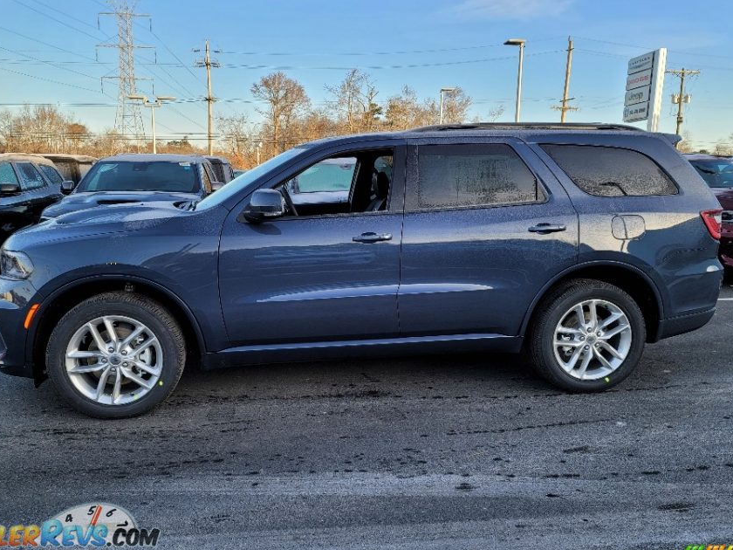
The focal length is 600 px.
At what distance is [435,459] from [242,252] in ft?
5.59

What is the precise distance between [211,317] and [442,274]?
5.01ft

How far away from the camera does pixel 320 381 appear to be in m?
4.54

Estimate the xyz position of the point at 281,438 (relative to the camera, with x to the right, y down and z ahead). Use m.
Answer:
(-0.51, 0.98, 3.58)

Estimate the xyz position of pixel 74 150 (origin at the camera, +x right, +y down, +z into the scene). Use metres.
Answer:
(-27.85, -11.86, 56.53)

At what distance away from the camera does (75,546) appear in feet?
8.43

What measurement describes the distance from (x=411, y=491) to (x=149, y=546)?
123 centimetres

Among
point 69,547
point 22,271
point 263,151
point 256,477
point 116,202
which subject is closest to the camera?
point 69,547

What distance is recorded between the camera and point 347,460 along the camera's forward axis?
3.30 metres

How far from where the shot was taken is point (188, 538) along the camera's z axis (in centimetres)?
260

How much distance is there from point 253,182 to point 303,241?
0.55 m

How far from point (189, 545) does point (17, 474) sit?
1.21 metres

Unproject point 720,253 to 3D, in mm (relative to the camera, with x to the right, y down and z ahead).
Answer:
(4887, -297, 8435)

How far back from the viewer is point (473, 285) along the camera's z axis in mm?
4036

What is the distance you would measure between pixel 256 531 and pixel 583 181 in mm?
3133

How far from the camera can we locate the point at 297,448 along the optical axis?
3452mm

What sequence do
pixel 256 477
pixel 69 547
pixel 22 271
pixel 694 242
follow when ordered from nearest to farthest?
pixel 69 547 → pixel 256 477 → pixel 22 271 → pixel 694 242

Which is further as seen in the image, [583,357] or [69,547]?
[583,357]

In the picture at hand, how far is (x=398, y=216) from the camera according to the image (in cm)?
398

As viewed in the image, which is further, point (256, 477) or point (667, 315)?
point (667, 315)

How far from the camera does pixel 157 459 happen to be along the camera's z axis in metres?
3.29

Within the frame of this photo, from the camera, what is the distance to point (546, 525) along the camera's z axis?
107 inches

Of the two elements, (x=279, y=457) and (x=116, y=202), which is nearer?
(x=279, y=457)
